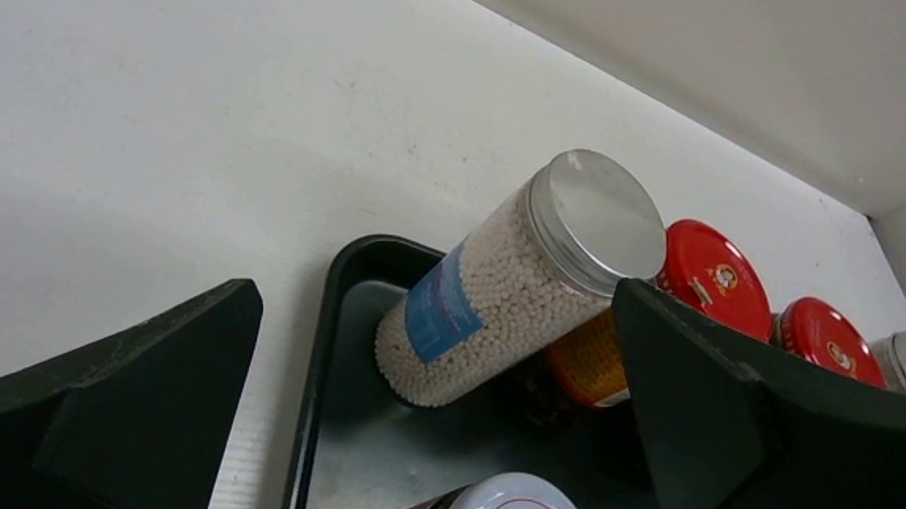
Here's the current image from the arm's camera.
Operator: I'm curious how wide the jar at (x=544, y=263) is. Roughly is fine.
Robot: 2 in
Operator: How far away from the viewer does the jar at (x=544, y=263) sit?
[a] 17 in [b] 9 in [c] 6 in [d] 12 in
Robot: [b] 9 in
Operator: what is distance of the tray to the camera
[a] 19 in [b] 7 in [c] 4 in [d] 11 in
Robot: [d] 11 in
